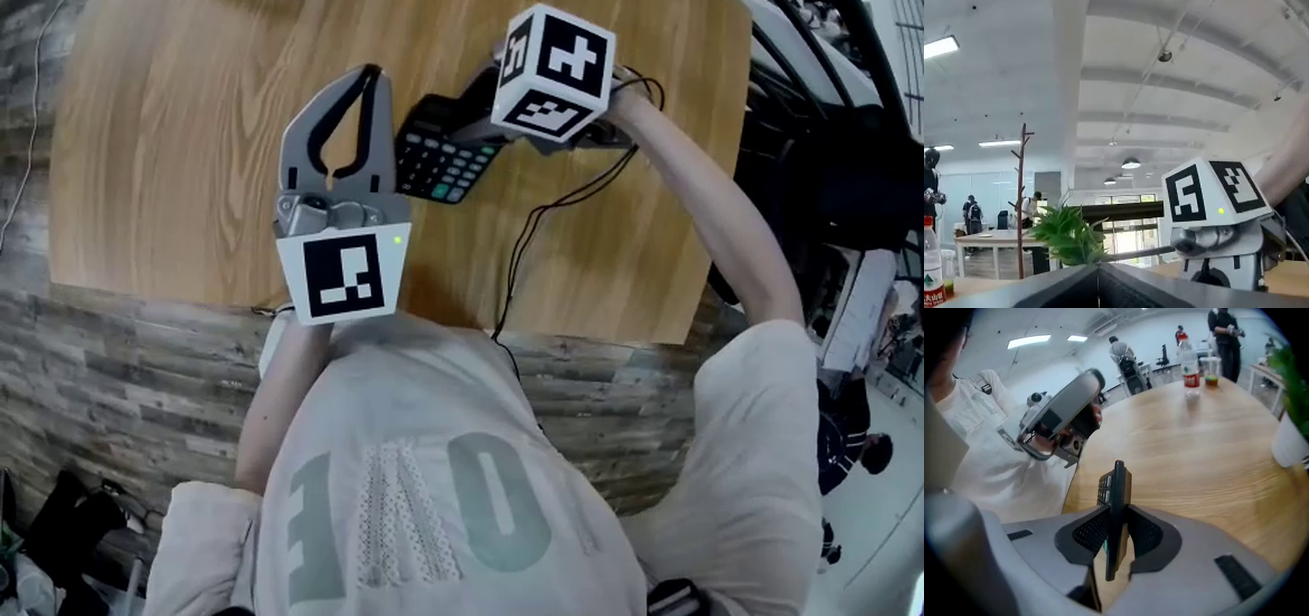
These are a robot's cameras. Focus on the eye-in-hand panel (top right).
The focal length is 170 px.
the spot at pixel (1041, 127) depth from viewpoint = 17 ft
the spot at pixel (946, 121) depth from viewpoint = 12 ft
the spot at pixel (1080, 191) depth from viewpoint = 22 ft
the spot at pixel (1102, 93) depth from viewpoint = 14 ft
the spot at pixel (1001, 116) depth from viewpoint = 14 ft
